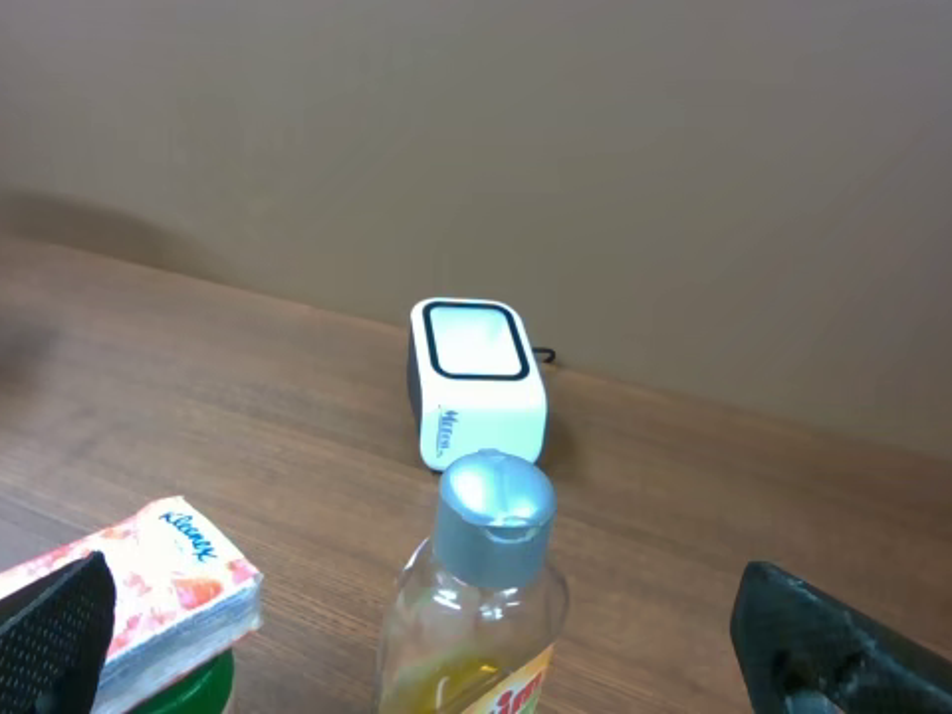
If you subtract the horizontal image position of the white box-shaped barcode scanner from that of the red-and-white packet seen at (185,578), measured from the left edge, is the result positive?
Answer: No
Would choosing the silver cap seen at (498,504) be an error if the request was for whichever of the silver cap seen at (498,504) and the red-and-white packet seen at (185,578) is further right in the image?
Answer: No
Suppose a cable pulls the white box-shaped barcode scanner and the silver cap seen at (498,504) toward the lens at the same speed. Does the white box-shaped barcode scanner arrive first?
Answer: No
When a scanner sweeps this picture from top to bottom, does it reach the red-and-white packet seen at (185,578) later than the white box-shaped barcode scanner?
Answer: Yes
